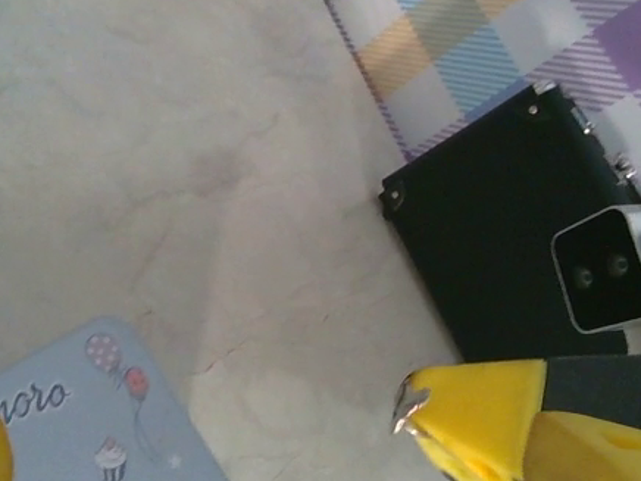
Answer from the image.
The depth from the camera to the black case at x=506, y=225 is 22.4 in.
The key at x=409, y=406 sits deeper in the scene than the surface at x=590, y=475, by 3.9 in.
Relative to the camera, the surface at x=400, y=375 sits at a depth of 21.0 in.
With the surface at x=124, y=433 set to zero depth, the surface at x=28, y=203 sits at 3.9 in.
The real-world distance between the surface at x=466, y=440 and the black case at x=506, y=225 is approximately 17.0 in.
